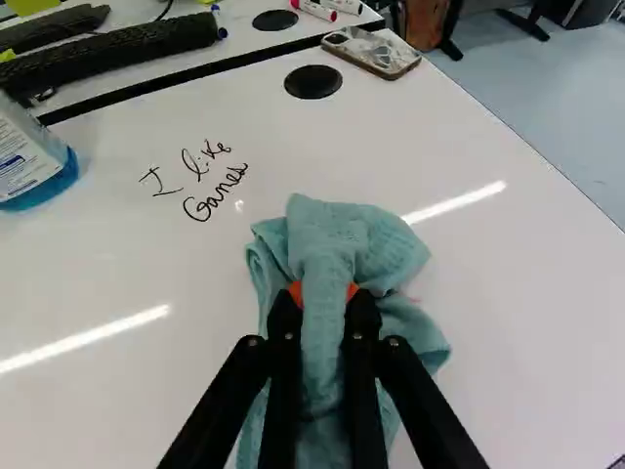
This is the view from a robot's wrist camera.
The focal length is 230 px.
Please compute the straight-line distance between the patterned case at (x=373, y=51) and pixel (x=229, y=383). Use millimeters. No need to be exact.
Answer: 473
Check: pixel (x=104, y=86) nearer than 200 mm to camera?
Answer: no
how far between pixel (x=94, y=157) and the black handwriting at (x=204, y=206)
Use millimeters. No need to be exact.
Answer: 189
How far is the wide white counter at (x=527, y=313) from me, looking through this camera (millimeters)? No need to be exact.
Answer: 194
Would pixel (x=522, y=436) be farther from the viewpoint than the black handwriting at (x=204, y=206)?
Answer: no
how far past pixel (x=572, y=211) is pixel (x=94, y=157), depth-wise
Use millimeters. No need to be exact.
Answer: 64
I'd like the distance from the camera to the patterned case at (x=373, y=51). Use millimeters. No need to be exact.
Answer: 371
